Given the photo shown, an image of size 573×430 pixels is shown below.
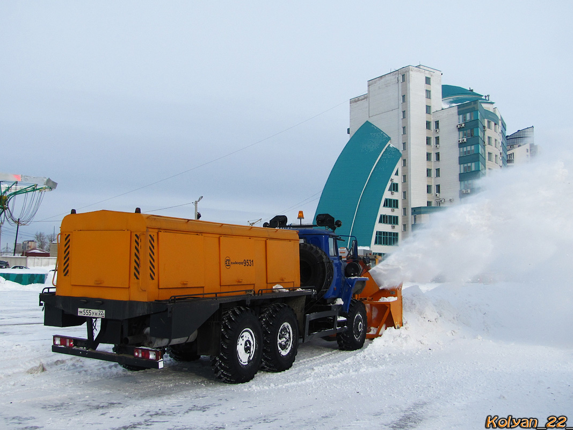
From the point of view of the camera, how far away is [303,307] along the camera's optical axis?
916cm

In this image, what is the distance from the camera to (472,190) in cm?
5687

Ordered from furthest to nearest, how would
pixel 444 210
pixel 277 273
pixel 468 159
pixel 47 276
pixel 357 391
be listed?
pixel 468 159, pixel 47 276, pixel 444 210, pixel 277 273, pixel 357 391

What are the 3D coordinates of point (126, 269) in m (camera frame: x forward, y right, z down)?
(6.50, -2.30, 0.78)

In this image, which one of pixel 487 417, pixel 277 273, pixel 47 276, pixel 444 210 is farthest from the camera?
pixel 47 276

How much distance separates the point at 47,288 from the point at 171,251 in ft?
8.08

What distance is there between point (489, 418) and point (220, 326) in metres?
3.92

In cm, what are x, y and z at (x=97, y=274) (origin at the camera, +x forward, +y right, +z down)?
(681, -285, 90)

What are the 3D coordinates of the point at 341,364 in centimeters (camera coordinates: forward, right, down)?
(900, 109, 294)

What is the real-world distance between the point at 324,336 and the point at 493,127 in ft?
216

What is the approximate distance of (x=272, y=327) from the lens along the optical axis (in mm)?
7958

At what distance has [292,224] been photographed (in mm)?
11645

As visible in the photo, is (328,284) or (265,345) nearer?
(265,345)

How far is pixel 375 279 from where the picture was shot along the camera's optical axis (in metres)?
12.3

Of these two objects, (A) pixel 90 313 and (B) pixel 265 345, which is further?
(B) pixel 265 345

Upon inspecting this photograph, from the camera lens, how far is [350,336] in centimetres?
1062

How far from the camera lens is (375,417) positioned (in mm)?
5773

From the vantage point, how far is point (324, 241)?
10806 mm

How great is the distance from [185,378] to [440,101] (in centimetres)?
6682

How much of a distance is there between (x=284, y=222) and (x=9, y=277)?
2864cm

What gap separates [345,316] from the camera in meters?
10.7

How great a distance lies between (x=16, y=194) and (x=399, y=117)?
162 feet

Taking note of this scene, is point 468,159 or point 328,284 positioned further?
point 468,159
